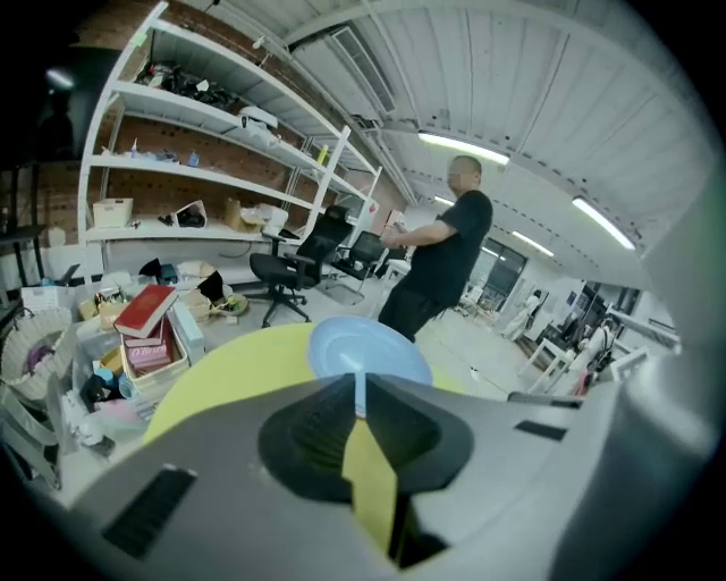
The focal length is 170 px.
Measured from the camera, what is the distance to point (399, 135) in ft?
8.000

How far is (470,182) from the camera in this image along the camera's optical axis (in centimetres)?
77.8

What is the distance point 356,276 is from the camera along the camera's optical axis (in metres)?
2.129

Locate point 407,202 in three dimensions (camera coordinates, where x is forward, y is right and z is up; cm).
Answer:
(539.9, 165.2, 306.0)

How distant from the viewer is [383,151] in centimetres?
265.1

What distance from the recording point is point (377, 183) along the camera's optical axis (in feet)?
11.686

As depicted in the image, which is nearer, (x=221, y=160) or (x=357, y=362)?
(x=357, y=362)

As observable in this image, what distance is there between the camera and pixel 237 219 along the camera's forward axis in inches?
46.77

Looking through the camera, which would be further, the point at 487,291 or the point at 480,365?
the point at 487,291

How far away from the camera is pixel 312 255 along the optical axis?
147.1 cm

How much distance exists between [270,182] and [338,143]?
3.023 ft

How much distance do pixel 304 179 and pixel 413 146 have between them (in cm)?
228.1

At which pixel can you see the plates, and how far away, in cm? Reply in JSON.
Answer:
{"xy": [369, 347], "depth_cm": 38.2}

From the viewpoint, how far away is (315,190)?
2306 mm

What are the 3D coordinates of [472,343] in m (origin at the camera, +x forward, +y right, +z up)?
(2.686, 2.021, -0.933)

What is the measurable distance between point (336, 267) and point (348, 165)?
1732 millimetres

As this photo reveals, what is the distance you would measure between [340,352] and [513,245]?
6161 millimetres
